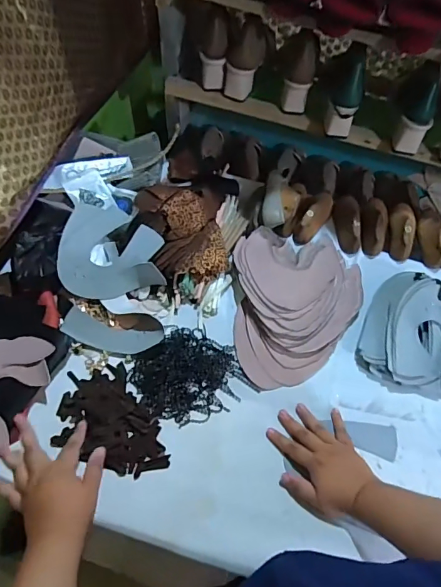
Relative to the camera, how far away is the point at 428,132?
81.6 cm

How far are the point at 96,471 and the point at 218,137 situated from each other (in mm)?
809

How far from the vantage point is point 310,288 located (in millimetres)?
737

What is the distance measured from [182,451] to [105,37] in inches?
34.20

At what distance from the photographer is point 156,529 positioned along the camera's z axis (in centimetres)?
58.4

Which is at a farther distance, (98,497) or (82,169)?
(82,169)

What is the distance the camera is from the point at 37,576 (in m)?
0.430

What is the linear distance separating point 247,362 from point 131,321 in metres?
0.209

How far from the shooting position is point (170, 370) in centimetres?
67.0

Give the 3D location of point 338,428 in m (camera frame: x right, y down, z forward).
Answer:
(0.183, 0.210, 0.659)

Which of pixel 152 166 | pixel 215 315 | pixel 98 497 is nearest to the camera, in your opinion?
pixel 98 497

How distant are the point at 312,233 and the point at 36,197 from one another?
0.522 m

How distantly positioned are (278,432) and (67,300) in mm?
408

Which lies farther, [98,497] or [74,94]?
[74,94]

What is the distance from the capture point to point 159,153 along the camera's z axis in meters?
0.820

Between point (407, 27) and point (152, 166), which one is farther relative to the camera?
point (152, 166)

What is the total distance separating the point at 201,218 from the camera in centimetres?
76.7

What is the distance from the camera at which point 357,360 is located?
28.02 inches

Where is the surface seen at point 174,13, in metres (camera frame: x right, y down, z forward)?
(-0.090, -0.547, 0.832)

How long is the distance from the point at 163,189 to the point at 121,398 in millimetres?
396

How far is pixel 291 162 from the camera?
3.335ft

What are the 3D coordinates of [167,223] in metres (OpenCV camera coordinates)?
(-0.096, -0.126, 0.771)

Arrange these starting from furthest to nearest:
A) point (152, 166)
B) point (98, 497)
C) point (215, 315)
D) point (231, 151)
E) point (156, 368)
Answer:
point (231, 151), point (152, 166), point (215, 315), point (156, 368), point (98, 497)
